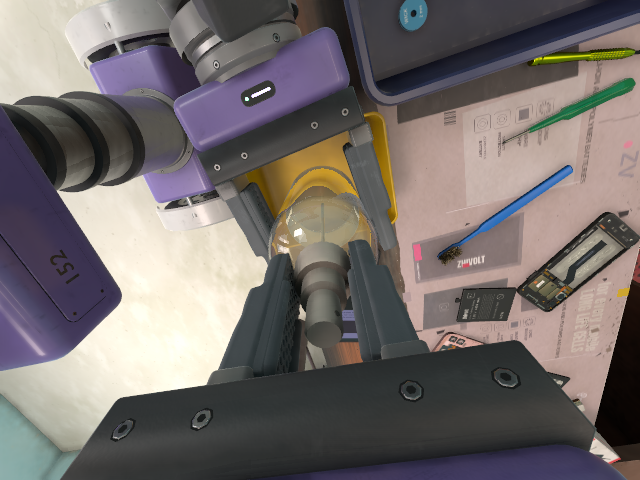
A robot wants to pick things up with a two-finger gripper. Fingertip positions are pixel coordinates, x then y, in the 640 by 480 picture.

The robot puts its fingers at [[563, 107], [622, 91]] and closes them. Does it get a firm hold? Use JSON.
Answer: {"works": false, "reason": "too_narrow"}

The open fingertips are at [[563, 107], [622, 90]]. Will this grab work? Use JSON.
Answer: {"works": false, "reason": "too_narrow"}

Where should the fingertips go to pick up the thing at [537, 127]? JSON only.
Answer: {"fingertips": [[560, 97], [564, 128]]}

